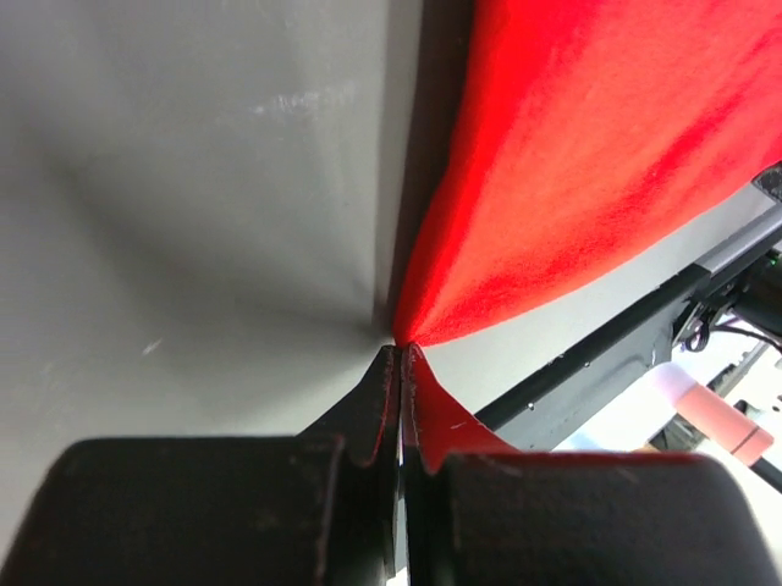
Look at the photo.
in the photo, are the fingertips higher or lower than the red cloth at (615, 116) lower
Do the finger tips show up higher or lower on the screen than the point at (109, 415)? higher
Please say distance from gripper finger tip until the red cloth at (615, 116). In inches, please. approx. 3.7 inches
